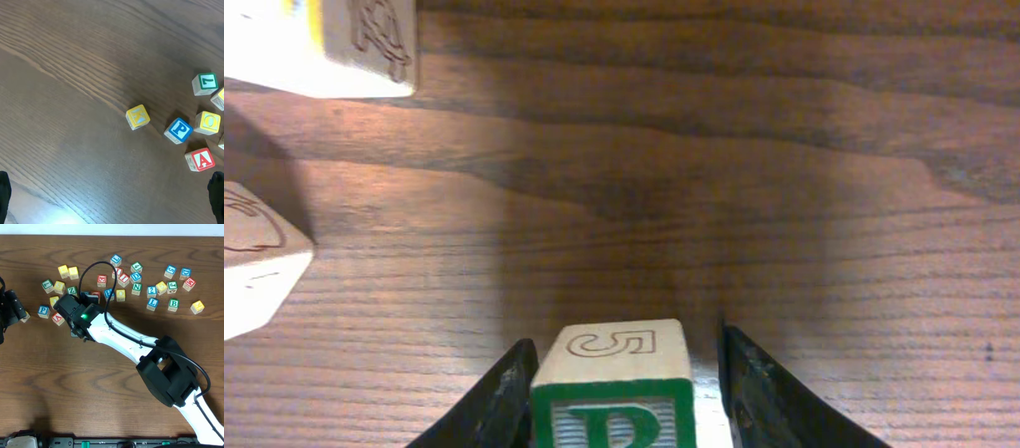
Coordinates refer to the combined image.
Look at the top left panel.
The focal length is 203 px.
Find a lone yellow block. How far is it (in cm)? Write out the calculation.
Pixel: (139, 116)
Endpoints: (132, 107), (141, 126)
Size in pixels = sqrt((141 - 132)**2 + (126 - 107)**2) = 21 px
Physical size ~ 3.4 cm
Distance from the camera = focal length * physical size / size in pixels = 203 * 3.4 / 21 = 32.9 cm
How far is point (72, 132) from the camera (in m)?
0.36
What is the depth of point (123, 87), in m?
0.38
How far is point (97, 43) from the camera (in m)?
0.40
